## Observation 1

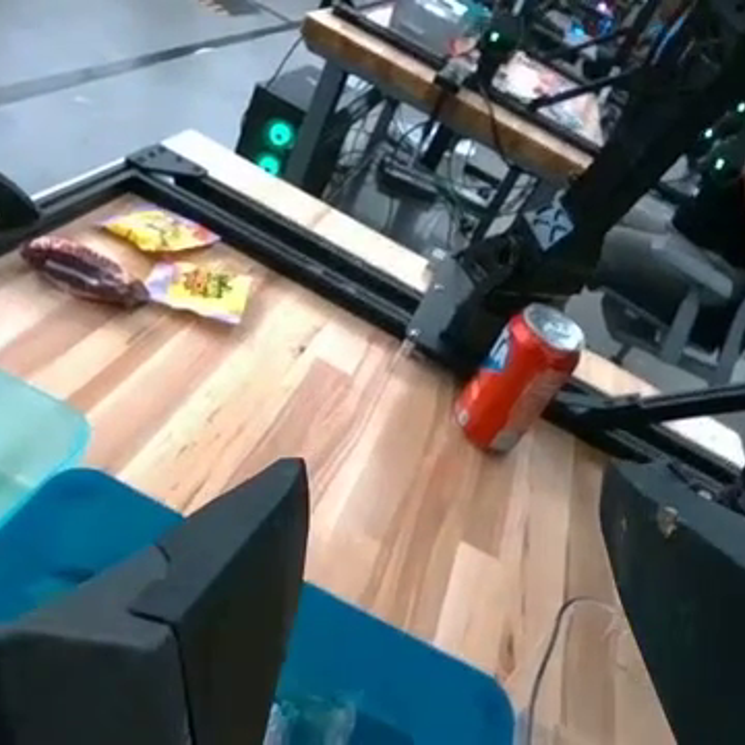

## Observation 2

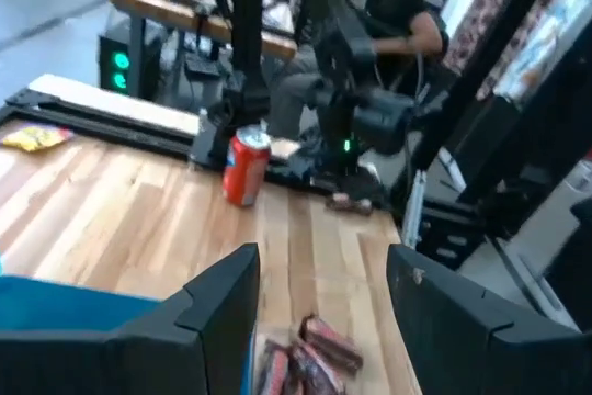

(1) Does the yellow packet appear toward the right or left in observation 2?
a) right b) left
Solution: b) left
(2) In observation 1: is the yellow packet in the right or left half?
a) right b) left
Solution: b) left
